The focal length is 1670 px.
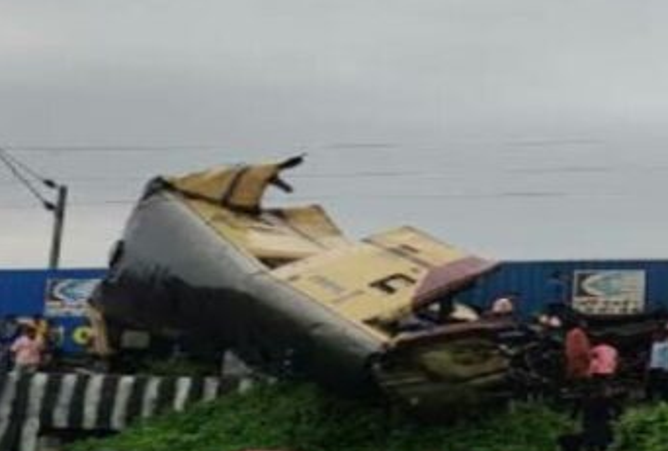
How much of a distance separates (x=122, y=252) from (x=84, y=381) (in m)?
2.55

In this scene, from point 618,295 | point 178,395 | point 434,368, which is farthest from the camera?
point 618,295

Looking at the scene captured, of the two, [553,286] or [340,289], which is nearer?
[340,289]

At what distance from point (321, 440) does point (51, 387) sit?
5.62m

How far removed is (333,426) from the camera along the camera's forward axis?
22639 millimetres

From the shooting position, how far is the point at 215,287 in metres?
25.1

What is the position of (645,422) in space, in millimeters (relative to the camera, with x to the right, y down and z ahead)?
(4022, 2547, 21524)

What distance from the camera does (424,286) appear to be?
22.6 m

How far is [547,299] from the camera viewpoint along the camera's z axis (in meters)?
32.5

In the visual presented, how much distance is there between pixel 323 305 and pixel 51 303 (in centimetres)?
1724

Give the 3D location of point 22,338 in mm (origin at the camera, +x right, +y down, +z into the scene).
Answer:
(-5597, 2031, 30311)

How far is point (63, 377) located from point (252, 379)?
3.20 metres

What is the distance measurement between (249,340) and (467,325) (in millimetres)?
4557

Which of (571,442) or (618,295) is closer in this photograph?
(571,442)

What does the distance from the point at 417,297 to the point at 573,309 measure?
8.44m

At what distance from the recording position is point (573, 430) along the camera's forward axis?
22014 millimetres

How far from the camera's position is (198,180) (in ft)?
90.1

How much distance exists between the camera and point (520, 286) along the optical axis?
32.9 m

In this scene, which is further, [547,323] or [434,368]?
[547,323]

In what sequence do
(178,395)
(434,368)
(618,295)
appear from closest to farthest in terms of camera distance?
1. (434,368)
2. (178,395)
3. (618,295)

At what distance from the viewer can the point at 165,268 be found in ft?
86.8

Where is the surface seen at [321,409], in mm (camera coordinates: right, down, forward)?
(-171, 2515, 23011)

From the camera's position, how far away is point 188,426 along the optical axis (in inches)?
952
